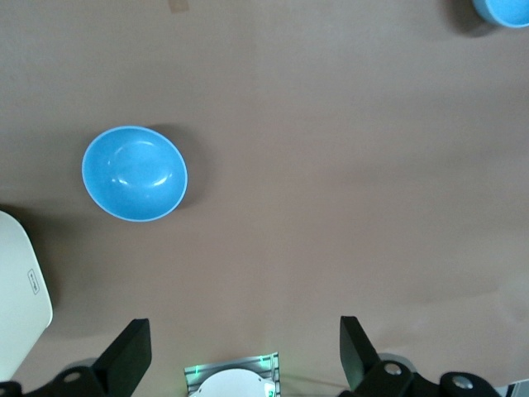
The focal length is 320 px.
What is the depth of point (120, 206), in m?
0.457
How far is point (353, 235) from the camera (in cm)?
59.0
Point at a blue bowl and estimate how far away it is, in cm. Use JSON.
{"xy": [135, 173], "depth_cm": 47.3}
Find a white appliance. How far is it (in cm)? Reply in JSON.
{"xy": [26, 312], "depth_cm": 46.3}
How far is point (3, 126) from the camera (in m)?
0.431
